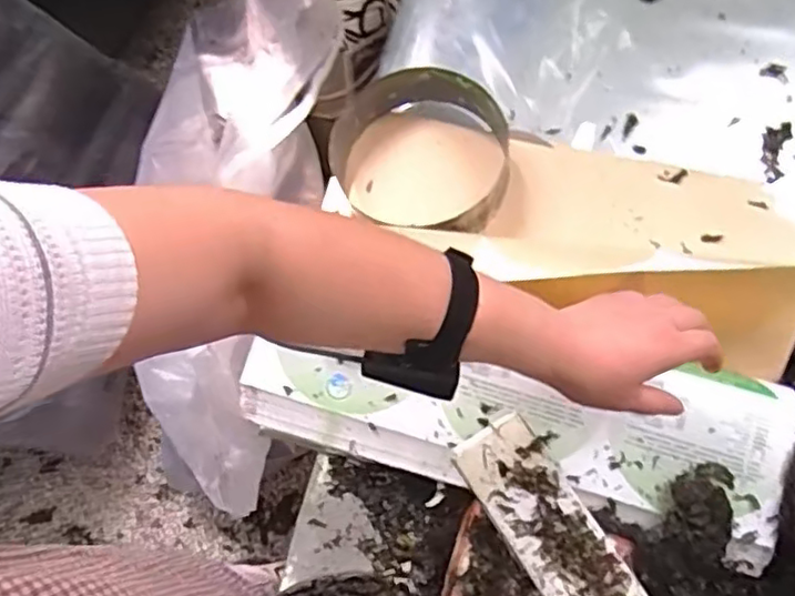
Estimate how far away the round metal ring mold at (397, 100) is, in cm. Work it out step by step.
Endpoints: (327, 149), (509, 149)
Actual span ≈ 19.0 cm
Span in the image = 509 − 327 = 182 px
Focal length ≈ 690 px
Depth = focal length × actual span / span in the image = 690 × 19.0 / 182 = 72.0 cm
